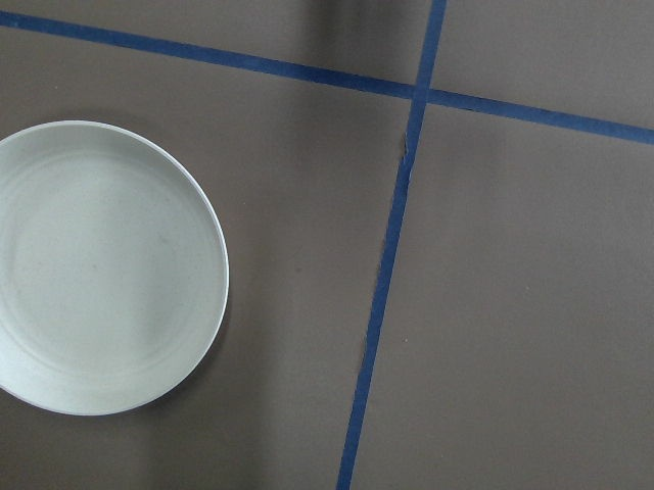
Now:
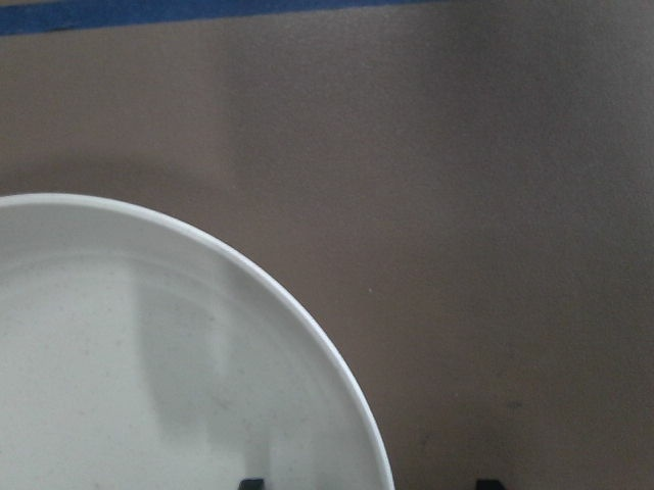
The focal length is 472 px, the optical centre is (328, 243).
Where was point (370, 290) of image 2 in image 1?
[245, 204]
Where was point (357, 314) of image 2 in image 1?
[236, 214]
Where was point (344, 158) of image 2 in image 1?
[246, 140]
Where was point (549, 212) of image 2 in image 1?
[332, 187]
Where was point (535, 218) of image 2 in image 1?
[325, 188]
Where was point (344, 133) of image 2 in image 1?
[248, 129]
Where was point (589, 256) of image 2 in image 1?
[345, 211]
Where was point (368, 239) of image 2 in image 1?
[249, 180]
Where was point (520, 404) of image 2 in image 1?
[301, 272]
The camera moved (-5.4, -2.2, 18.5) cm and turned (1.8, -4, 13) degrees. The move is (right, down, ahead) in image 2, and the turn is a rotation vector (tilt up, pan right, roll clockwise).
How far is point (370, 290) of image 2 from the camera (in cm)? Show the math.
Match in image 1: (245, 204)
Lens distortion: small
Without the rotation = (245, 204) rotated by (-1.8, 4, -13) degrees = (274, 235)
Parallax in x = 274 - 370 = -96 px
Pixels from centre = 274 - 328 = -54 px
Depth = (focal length · move right - pixels from centre · move ahead) / parallax = (472 · (-5.4) - (-54) · 18.5) / (-96) = (-2548.8 - (-999)) / (-96) = -1549.8 / (-96) = 16.1 cm
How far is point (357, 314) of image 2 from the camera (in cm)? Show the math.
Match in image 1: (236, 214)
Lens distortion: small
Without the rotation = (236, 214) rotated by (-1.8, 4, -13) degrees = (267, 246)
Parallax in x = 267 - 357 = -90 px
Pixels from centre = 267 - 328 = -61 px
Depth = (focal length · move right - pixels from centre · move ahead) / parallax = (472 · (-5.4) - (-61) · 18.5) / (-90) = (-2548.8 - (-1128.5)) / (-90) = -1420.3 / (-90) = 15.8 cm
